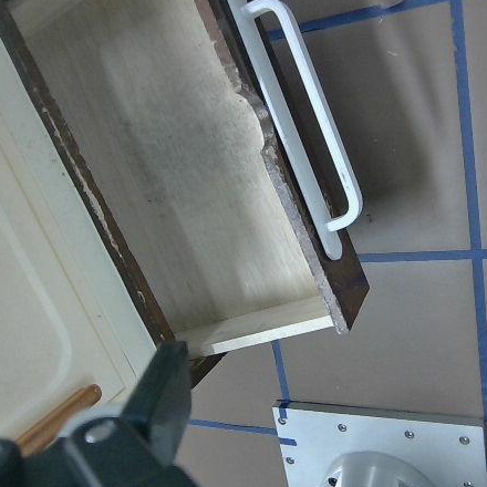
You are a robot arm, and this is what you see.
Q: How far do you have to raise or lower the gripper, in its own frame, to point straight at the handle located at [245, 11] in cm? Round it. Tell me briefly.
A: Around 14 cm up, I think.
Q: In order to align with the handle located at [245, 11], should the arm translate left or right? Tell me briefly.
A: Should be left.
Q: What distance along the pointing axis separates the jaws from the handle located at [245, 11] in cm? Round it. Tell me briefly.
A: Estimated 21 cm.
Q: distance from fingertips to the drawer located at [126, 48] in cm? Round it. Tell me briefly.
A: 35 cm.
